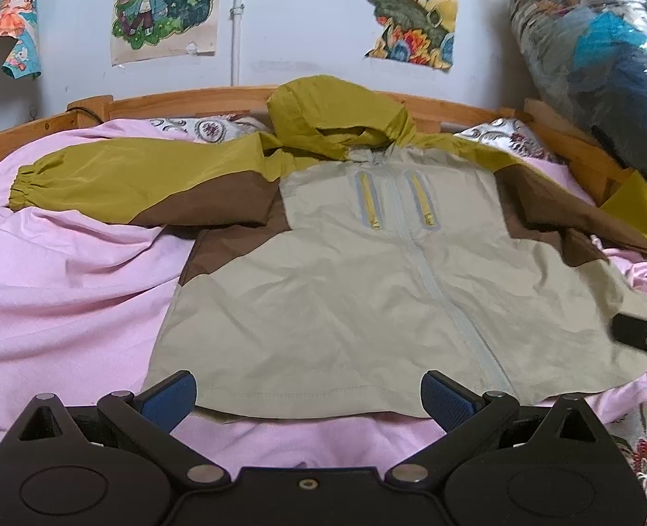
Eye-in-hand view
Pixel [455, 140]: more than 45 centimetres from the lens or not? yes
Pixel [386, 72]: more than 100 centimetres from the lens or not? no
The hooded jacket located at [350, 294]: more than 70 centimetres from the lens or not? no
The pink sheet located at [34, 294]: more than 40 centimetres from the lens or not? no
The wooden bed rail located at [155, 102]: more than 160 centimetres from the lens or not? no
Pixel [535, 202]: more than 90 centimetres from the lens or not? no
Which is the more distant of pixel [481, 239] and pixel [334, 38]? pixel [334, 38]
